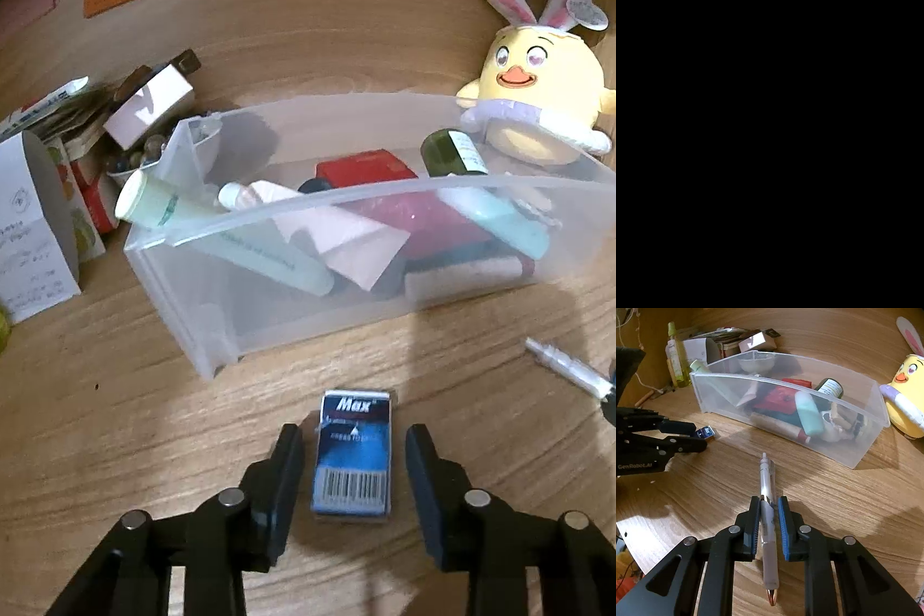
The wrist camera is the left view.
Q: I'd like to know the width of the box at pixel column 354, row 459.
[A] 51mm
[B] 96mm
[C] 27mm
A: C
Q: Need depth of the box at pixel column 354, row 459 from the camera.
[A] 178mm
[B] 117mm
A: B
